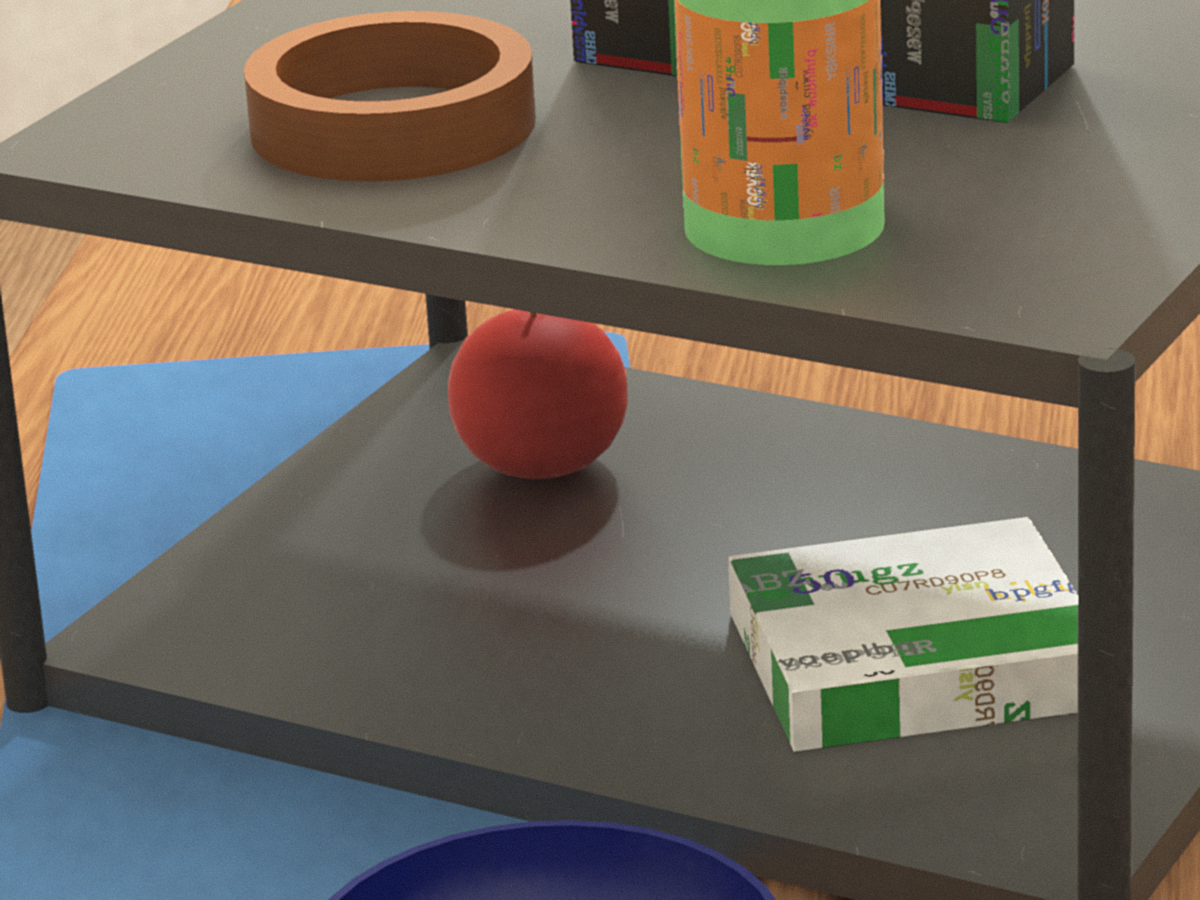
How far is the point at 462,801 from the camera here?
137.1 centimetres

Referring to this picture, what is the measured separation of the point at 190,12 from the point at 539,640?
2.406 metres

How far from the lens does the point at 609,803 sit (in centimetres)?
134.0

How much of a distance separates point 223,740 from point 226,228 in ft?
0.652

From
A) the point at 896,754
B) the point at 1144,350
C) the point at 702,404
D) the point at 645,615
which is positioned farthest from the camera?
the point at 702,404

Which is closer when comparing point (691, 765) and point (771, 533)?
point (691, 765)

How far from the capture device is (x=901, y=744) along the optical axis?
1.360m

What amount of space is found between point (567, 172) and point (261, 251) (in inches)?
4.09

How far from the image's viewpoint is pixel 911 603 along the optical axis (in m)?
1.398

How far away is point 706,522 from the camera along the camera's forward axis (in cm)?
151.4

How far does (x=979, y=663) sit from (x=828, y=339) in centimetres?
18.1

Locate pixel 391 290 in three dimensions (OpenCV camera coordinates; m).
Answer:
(-0.091, -0.070, 1.774)

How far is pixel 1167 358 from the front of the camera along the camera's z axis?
1671 mm

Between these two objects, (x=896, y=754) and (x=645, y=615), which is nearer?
(x=896, y=754)

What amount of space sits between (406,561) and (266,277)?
32.8 cm

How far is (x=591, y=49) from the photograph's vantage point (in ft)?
4.641

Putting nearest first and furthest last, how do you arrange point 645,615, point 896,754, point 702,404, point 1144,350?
point 1144,350, point 896,754, point 645,615, point 702,404

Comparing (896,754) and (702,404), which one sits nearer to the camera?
(896,754)

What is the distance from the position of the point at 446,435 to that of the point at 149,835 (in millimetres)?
281

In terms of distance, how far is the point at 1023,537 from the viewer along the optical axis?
1438 millimetres

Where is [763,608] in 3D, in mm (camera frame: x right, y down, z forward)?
(57, 55, 1400)

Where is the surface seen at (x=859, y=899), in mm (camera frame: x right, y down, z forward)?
(84, 145, 1305)

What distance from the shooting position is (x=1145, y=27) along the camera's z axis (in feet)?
4.671
